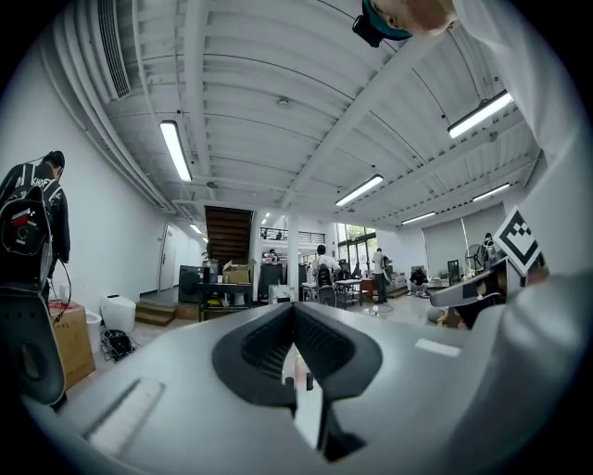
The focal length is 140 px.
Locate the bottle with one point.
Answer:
[300,371]

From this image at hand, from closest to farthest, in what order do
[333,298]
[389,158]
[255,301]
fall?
[389,158]
[333,298]
[255,301]

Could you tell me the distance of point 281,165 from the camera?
7.662 feet

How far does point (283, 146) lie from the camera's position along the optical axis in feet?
6.240

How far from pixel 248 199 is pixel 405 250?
21.423ft

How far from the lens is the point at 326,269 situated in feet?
8.731

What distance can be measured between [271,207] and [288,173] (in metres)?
1.214

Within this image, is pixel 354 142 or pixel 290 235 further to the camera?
pixel 290 235

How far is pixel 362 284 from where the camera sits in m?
4.360

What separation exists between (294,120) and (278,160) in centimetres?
81.3

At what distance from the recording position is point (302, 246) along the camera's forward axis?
5.894 meters

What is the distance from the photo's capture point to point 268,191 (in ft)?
10.382

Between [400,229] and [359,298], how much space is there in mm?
3818

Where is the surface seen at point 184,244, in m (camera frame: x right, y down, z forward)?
(-4.377, 0.359, 4.716)

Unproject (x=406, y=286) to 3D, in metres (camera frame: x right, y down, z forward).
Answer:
(4.874, 2.213, 4.903)

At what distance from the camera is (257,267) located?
11.482 ft

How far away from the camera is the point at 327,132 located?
1.637 m

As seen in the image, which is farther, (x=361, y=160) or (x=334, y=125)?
(x=361, y=160)
